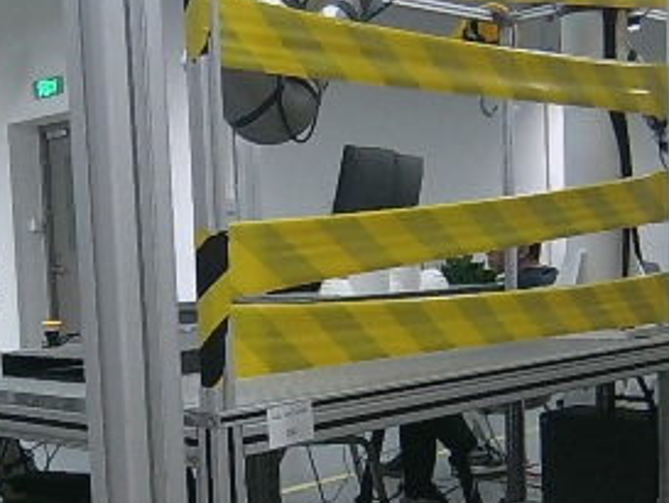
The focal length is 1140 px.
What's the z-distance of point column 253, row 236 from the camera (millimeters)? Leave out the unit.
1449
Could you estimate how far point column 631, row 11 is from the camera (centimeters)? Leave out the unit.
218.6
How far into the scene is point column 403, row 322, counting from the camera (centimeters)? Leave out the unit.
166.1
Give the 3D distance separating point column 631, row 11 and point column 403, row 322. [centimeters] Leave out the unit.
86.3
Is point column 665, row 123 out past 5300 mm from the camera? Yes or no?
no
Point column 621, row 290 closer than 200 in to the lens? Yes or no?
yes
